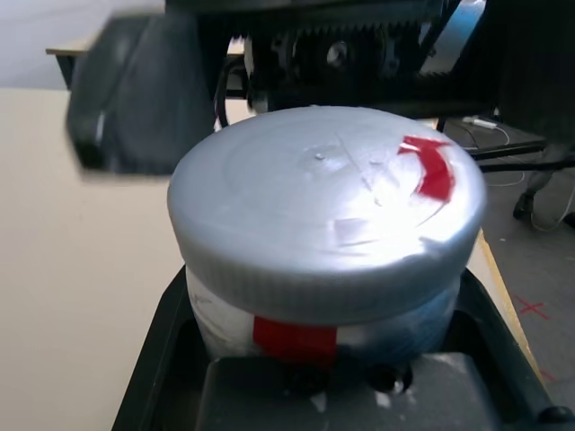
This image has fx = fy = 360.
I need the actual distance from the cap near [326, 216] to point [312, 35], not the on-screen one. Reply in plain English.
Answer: Estimated: 8.9 centimeters.
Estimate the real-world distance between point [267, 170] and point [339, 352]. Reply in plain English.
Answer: They're about 3.6 centimeters apart.
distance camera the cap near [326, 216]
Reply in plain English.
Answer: Close to 5.9 centimeters.
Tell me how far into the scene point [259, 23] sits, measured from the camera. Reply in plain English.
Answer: 11.3 centimeters or so.
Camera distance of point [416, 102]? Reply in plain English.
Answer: 12.9 centimeters, roughly.
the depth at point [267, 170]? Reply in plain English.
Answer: It's 6.8 centimeters away.
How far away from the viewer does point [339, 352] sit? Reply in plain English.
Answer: It's 6.1 centimeters away.
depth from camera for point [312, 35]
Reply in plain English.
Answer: Estimated at 12.1 centimeters.
